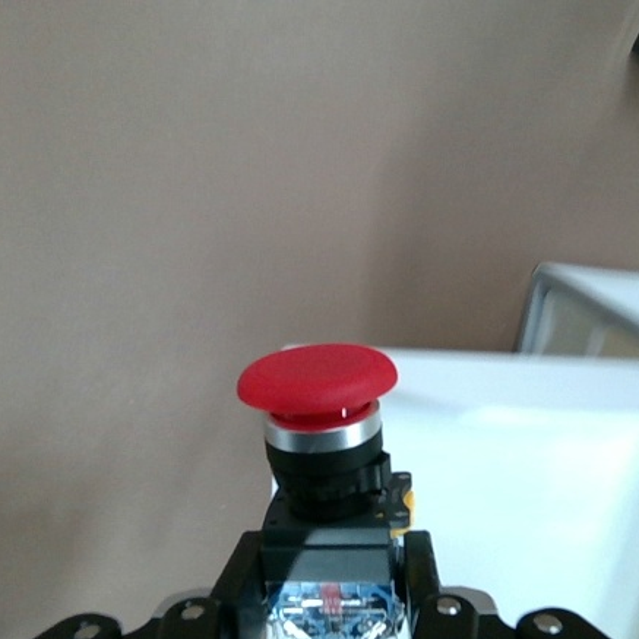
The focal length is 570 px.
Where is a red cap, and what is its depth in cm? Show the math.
Location: (325, 386)
Opposite edges: (237, 387), (392, 387)
Apparent span = 392 − 237 = 155 px
Real span ≈ 4.0 cm
Distance from the camera = focal length × real span ÷ apparent span = 570 × 4.0 ÷ 155 = 14.7 cm
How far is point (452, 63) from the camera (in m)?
0.334
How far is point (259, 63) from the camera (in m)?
0.322
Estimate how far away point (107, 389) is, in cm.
39.3
